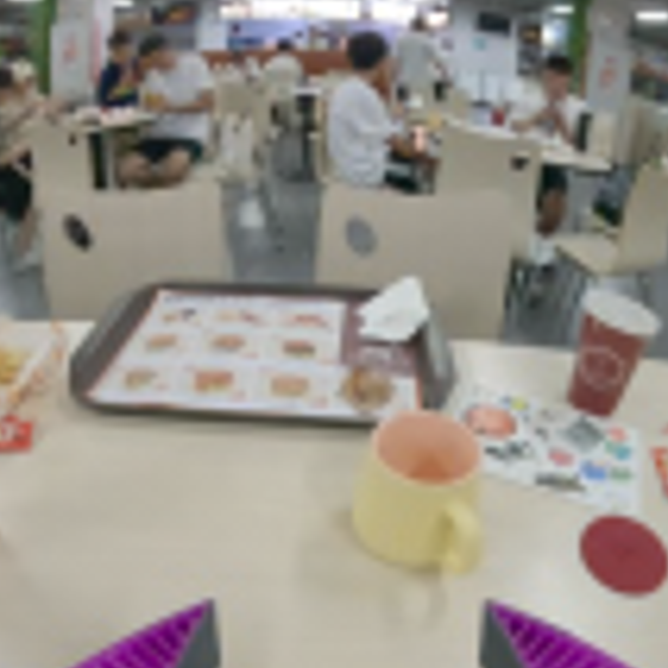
shallower of the point at (66, 72) and the cup @ (419, 494) ... cup @ (419, 494)
shallower of the point at (538, 122) and the point at (412, 293) ... point at (412, 293)
shallower of the point at (406, 179) and the point at (595, 614) ... point at (595, 614)
shallower of the point at (66, 589) and the point at (198, 362) ... point at (66, 589)
distance the point at (595, 614) to the cup @ (419, 494) (cm) ... 17.9
straight-line distance the point at (406, 179) to the point at (66, 589) (cm) ... 278.3
